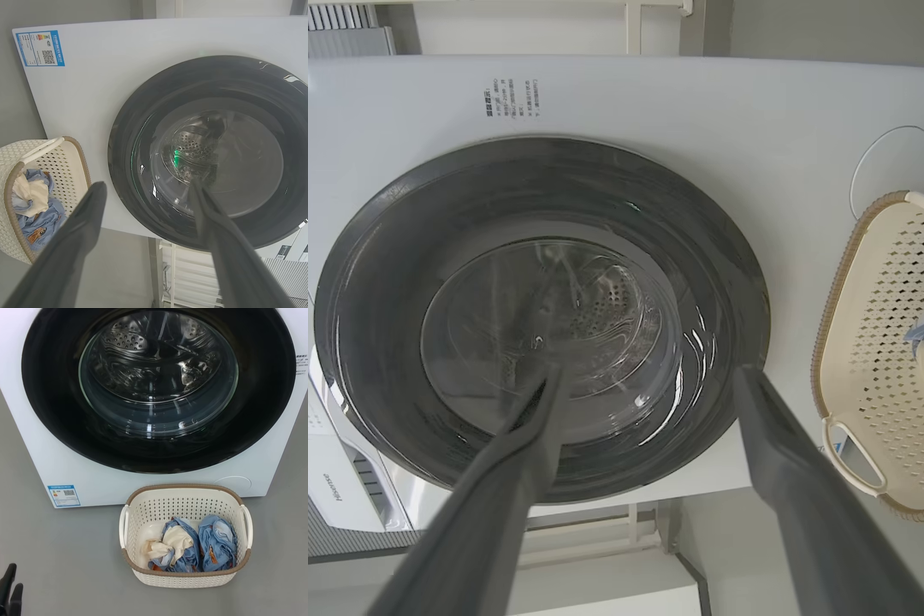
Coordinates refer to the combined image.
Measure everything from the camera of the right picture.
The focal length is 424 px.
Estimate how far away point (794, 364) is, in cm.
55.3
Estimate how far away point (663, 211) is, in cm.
38.4
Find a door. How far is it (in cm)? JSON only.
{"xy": [374, 282], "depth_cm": 37.6}
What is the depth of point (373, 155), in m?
0.357
